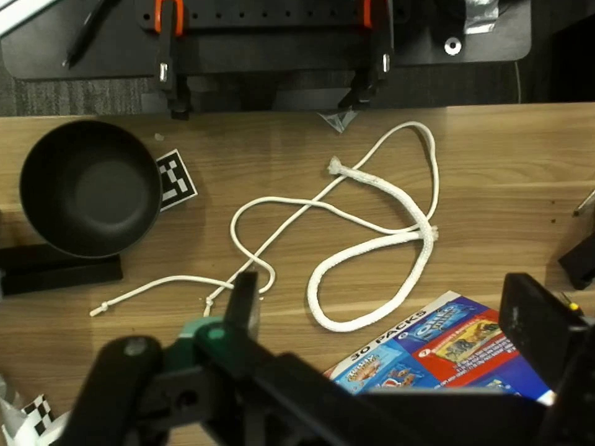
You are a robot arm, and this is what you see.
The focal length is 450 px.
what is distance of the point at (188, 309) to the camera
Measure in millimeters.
Somewhere near 649 millimeters.
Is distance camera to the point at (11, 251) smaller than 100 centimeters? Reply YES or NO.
YES
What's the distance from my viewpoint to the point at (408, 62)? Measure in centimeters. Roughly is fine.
Maybe 57 centimeters.
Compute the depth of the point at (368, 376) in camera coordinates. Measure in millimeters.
I'd estimate 589 millimeters.
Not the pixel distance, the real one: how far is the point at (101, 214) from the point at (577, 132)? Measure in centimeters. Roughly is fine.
They're about 71 centimeters apart.
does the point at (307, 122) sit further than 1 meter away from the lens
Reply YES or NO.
NO
